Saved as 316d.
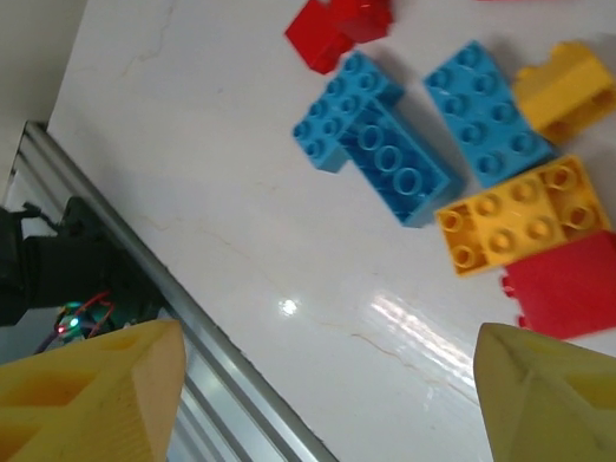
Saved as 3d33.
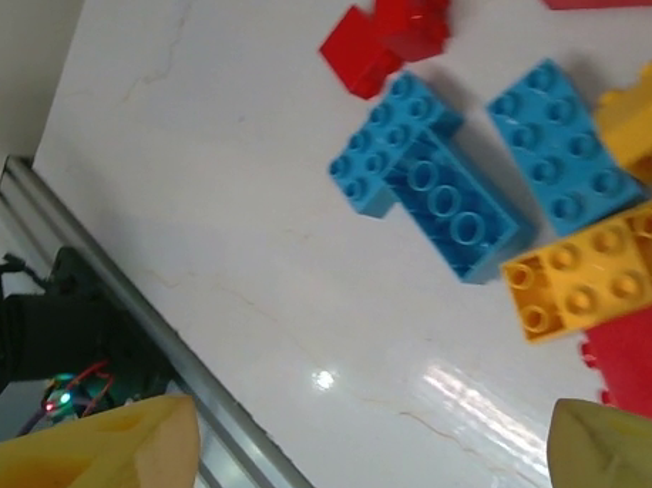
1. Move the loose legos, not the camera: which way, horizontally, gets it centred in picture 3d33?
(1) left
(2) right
(1)
